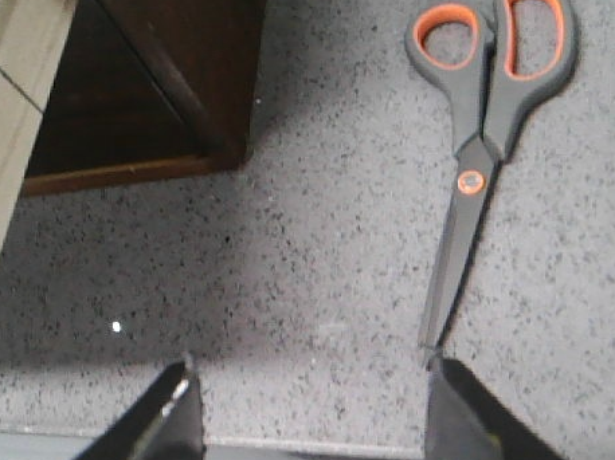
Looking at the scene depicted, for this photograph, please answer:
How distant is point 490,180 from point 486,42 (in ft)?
0.249

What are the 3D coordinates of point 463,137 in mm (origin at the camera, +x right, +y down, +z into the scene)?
(69, -41, 291)

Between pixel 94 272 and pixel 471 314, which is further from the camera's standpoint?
pixel 94 272

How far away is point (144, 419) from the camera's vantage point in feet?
0.291

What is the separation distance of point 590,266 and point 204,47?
18.6 cm

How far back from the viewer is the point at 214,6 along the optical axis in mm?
312

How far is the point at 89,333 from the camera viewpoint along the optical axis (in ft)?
1.010

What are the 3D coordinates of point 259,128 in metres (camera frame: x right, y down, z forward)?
(-0.025, -0.053, 0.342)

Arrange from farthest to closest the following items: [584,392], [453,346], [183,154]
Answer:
1. [183,154]
2. [453,346]
3. [584,392]

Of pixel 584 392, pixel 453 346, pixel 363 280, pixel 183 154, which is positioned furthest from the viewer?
pixel 183 154

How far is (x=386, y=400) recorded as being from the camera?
25.4 cm

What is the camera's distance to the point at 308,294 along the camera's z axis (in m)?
0.286

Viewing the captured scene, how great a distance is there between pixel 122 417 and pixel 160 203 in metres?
0.254

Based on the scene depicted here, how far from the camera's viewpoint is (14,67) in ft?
0.590

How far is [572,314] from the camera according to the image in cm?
24.9

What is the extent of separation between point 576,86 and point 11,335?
288mm

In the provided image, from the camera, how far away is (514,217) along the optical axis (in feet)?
0.903

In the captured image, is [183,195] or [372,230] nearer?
[372,230]

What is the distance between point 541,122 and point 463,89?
0.037 m

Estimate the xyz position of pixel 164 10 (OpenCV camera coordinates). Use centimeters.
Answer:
(-5.6, -8.7, 26.1)

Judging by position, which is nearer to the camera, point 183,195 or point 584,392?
point 584,392

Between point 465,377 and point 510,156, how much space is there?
8.26 inches

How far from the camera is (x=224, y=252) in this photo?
0.309 m
